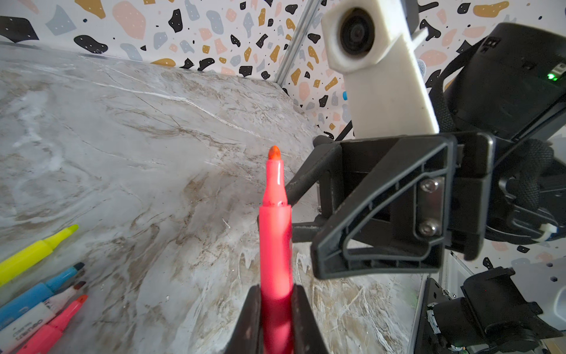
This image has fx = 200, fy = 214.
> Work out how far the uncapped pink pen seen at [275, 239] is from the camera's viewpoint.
8.5 centimeters.
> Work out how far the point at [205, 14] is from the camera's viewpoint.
48.4 centimeters.
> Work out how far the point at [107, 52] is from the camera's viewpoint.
41.7 centimeters.
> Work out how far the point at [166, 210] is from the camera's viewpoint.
26.4 centimeters.
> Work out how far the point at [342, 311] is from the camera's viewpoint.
29.8 centimeters.
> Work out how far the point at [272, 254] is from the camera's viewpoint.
8.5 centimeters.
